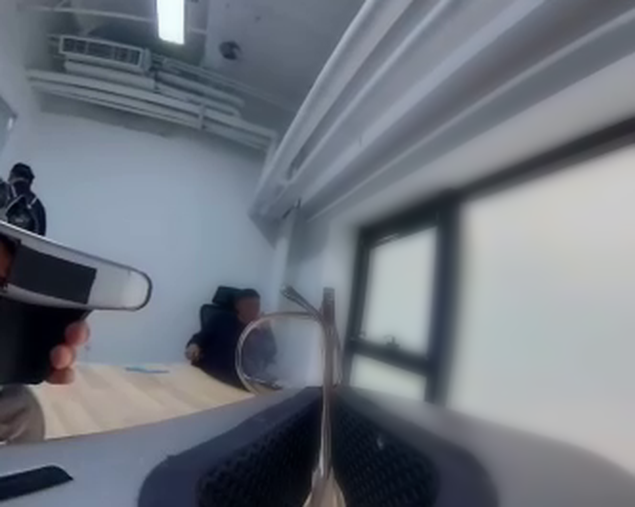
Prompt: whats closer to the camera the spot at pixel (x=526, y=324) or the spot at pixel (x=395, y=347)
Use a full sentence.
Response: Depth-wise, of the spot at pixel (x=526, y=324) and the spot at pixel (x=395, y=347), the nearer is the spot at pixel (x=526, y=324).

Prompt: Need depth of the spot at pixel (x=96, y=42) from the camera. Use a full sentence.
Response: The camera's distance to the spot at pixel (x=96, y=42) comes out to 6.1 feet.

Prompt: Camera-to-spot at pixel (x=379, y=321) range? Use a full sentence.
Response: The spot at pixel (x=379, y=321) lies at roughly 6.1 feet from the camera.

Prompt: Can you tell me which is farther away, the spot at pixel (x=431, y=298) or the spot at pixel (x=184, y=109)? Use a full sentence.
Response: Between the spot at pixel (x=431, y=298) and the spot at pixel (x=184, y=109), the object deeper in the scene is the spot at pixel (x=184, y=109).

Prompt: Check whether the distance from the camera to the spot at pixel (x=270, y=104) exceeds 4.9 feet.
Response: yes

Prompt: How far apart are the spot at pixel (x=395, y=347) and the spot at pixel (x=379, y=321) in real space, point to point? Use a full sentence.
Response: The vector from the spot at pixel (x=395, y=347) to the spot at pixel (x=379, y=321) has a length of 0.8 feet.

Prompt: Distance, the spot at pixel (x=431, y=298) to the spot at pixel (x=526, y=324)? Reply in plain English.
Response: Straight-line distance, the spot at pixel (x=431, y=298) to the spot at pixel (x=526, y=324): 1.6 feet.

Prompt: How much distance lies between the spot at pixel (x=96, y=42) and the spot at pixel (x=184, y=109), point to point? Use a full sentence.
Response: The spot at pixel (x=96, y=42) and the spot at pixel (x=184, y=109) are 3.4 feet apart.

